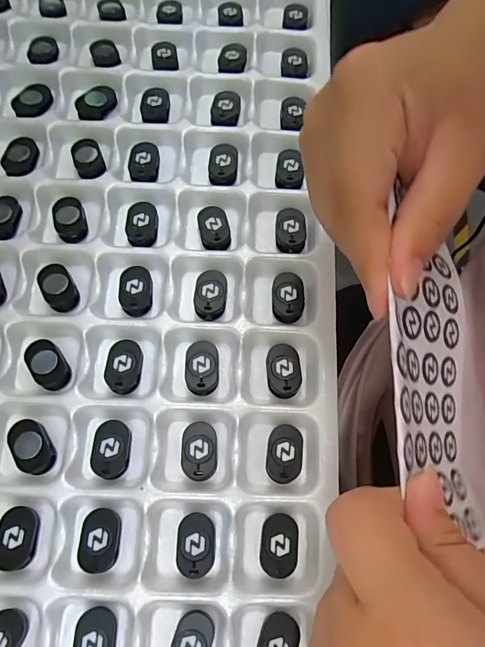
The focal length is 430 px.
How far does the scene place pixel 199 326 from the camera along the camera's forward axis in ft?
0.776

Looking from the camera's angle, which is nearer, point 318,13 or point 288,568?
point 288,568

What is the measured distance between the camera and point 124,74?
30.5 centimetres

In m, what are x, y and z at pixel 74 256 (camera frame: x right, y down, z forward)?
(-0.096, -0.036, 0.256)

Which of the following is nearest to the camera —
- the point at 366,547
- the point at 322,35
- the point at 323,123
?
the point at 366,547

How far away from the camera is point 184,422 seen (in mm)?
224

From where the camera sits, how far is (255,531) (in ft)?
0.672

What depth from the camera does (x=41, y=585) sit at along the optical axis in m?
0.188

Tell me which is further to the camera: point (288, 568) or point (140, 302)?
point (140, 302)

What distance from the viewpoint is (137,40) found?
1.068ft

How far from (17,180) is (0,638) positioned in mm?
244

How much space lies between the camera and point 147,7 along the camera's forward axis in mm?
344

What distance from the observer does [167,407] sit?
21.9 cm

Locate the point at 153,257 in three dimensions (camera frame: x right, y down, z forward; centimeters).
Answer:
(-5.1, -3.6, 25.4)

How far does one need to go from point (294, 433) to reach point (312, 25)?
0.927 feet

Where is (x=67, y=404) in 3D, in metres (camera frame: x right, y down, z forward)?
(-0.089, 0.042, 0.218)

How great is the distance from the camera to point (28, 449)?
21.3 cm

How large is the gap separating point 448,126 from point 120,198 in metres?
0.184

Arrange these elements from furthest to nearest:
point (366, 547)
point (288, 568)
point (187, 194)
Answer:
point (187, 194)
point (288, 568)
point (366, 547)

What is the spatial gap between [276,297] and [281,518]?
0.118m

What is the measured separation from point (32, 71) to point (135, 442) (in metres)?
0.251

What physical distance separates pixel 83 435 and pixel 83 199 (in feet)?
0.472

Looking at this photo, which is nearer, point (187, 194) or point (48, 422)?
point (48, 422)
